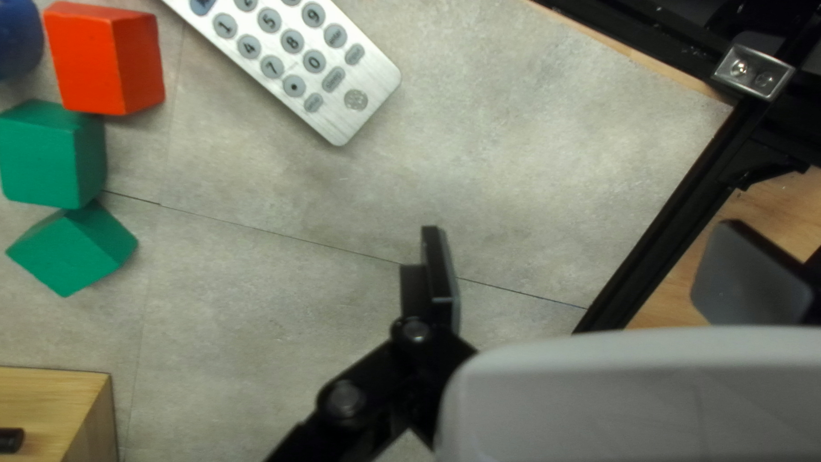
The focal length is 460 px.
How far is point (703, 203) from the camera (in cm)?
28.1
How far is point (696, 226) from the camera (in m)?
0.287
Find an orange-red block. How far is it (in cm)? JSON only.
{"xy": [104, 42], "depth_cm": 18.4}
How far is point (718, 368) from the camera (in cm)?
7.4
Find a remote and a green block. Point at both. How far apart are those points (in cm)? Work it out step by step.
Remote: pixel (292, 40), depth ≈ 20.4 cm
Green block: pixel (52, 137), depth ≈ 19.8 cm
Difference across the image ≈ 11.1 cm
Depth difference = 20.4 − 19.8 = 0.6 cm
Distance = √(difference across the image² + depth difference²) = √(11.1² + 0.6²) = 11.1 cm
